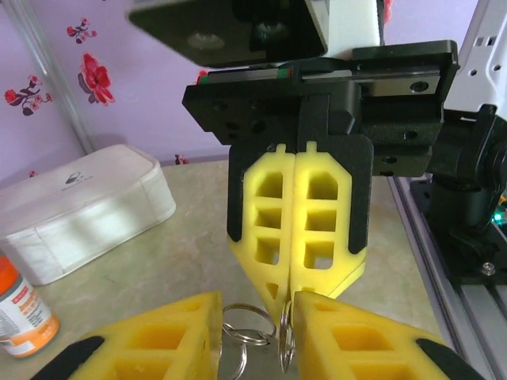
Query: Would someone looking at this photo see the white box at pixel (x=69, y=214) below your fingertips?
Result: No
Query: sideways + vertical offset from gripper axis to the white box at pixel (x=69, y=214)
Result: 10.7 inches left, 6.8 inches down
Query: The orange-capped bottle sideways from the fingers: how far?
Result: 9.7 inches left
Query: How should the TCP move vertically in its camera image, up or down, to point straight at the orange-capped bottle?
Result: Down
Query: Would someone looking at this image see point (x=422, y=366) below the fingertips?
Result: Yes
